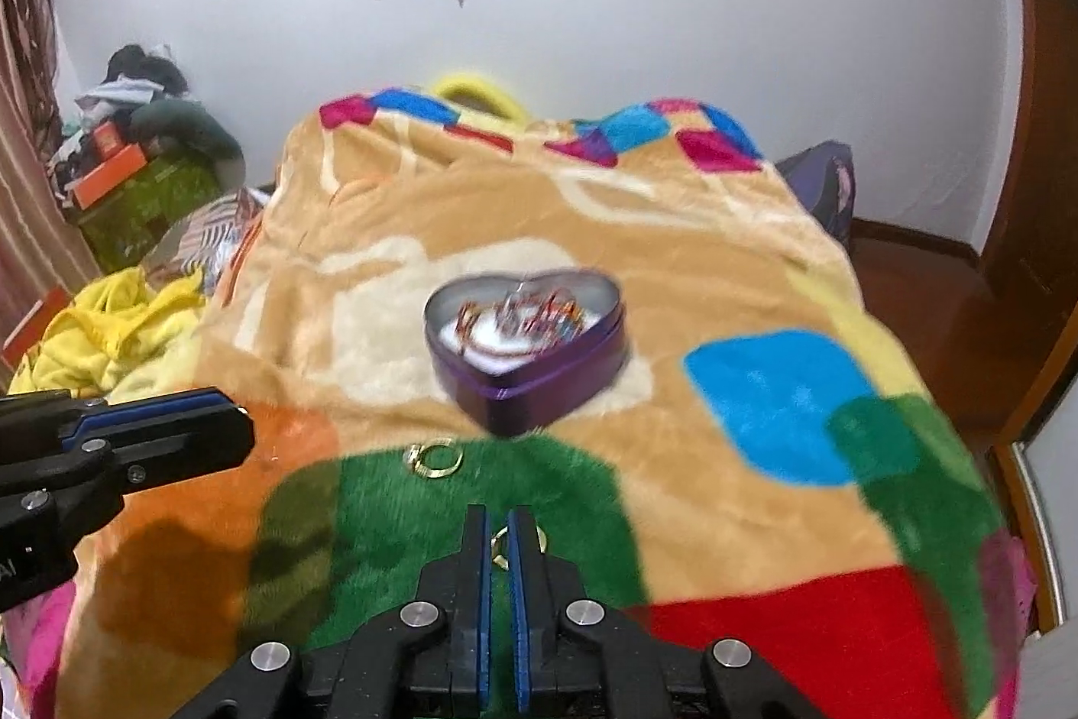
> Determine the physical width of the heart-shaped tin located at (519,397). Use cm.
9.2 cm
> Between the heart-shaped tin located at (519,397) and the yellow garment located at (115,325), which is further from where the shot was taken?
the yellow garment
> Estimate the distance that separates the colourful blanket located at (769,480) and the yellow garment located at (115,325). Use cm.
73.7 cm
